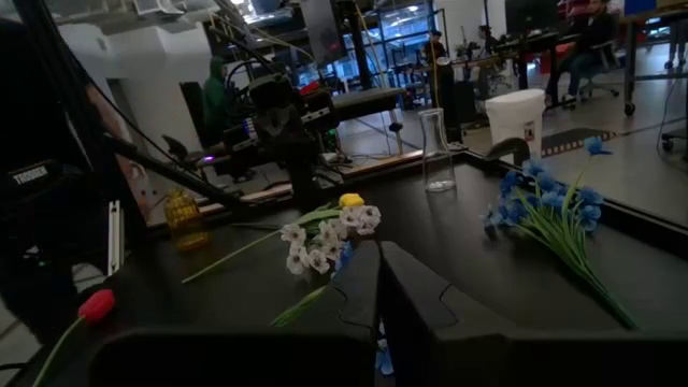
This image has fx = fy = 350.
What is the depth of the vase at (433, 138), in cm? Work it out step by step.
True size ≈ 14.7 cm
Edge pixels: (429, 110), (441, 190)
Size in pixels = sqrt((441 - 429)^2 + (190 - 110)^2) = 81 px
Distance = focal length * true size / size in pixels = 350 * 14.7 / 81 = 63.5 cm
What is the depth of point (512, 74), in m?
4.925
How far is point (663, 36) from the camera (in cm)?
380.5
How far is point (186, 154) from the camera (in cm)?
353.0
